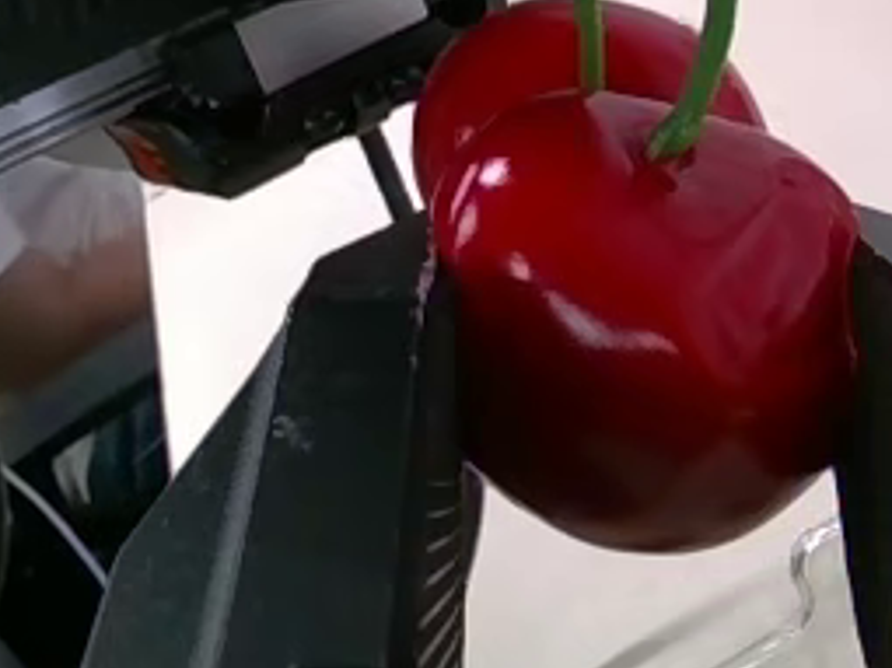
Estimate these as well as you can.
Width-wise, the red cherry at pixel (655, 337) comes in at 0.024 m.
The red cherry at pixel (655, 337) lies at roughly 0.079 m from the camera.
